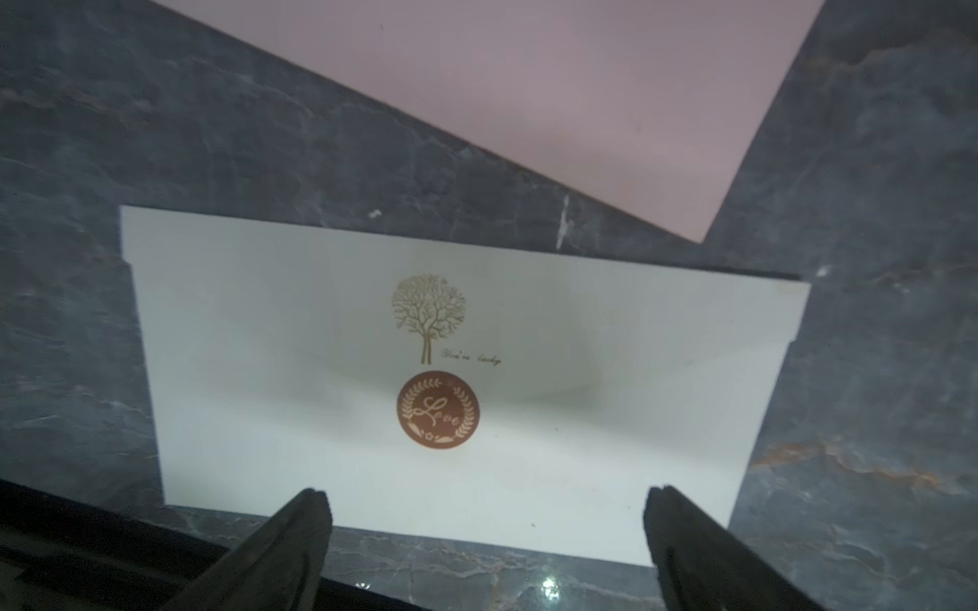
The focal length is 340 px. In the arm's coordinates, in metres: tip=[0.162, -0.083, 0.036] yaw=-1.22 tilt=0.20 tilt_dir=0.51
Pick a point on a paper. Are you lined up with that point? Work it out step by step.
Paper: at (321, 338)
Where the gripper would land: (488, 424)
Error right in the picture: about -0.060 m
Error up in the picture: about 0.031 m
Picture right, in the arm's axes = (cos(yaw), sin(yaw)) = (cos(-1.22), sin(-1.22)) = (0.344, -0.939)
Picture up, in the arm's axes = (-sin(yaw), cos(yaw)) = (0.939, 0.344)
Move = error right * picture right + error up * picture up = -0.060 * (0.344, -0.939) + 0.031 * (0.939, 0.344) = (0.008, 0.067) m
Target = tip + move = (0.162, -0.083) + (0.008, 0.067) = (0.170, -0.016) m
Length of the move = sqrt(0.008^2 + 0.067^2) = 0.067 m
Lined up (within 0.02 m)? 0.067 >= 0.02, so no
